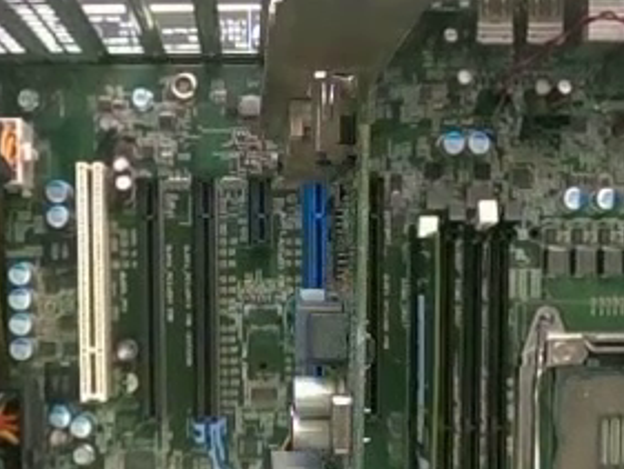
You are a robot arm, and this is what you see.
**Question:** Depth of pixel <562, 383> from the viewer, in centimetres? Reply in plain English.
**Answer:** From the viewpoint of this photo, pixel <562, 383> is 33.2 cm away.

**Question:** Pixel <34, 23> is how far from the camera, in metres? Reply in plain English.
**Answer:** Pixel <34, 23> has a depth from the camera of 0.278 m.

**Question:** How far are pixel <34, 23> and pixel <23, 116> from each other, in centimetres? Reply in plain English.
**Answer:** Pixel <34, 23> and pixel <23, 116> are 5.5 cm apart.

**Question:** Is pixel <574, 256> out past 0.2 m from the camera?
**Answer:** Yes.

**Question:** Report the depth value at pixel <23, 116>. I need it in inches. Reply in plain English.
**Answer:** The z-distance from the camera to pixel <23, 116> is 12.8 in.

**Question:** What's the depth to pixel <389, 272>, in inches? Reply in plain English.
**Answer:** The distance between the lens and pixel <389, 272> is 13.1 in.

